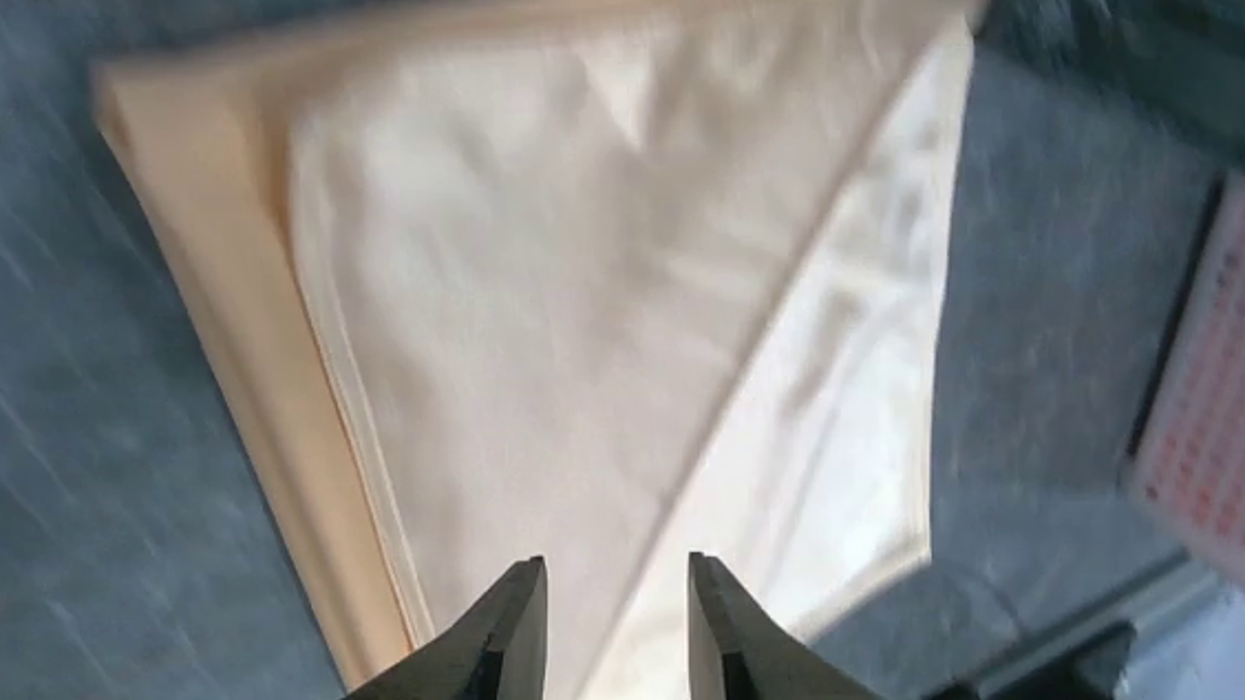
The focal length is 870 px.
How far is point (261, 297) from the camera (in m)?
0.180
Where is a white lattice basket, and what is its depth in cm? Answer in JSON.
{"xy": [1230, 414], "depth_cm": 42.7}
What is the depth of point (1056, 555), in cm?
46.0
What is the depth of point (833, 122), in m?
0.249
